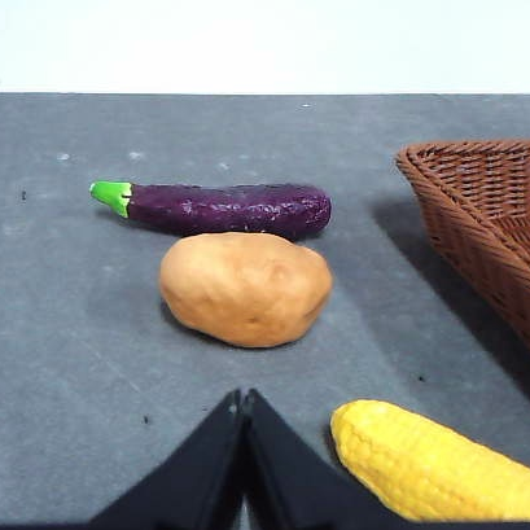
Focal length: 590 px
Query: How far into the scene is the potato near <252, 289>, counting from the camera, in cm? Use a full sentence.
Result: The potato near <252, 289> has a depth from the camera of 29.6 cm.
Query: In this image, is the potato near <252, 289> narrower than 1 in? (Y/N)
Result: N.
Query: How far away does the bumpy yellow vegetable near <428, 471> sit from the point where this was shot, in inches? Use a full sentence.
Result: From where the picture was taken, the bumpy yellow vegetable near <428, 471> is about 8.8 in away.
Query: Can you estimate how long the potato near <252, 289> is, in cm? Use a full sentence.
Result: The overall length of the potato near <252, 289> works out to 9.1 cm.
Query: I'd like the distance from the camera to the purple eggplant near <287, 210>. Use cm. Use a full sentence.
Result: The distance between the lens and the purple eggplant near <287, 210> is 41.4 cm.
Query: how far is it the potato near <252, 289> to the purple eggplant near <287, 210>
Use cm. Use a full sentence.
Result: The distance of the potato near <252, 289> from the purple eggplant near <287, 210> is about 13.3 cm.
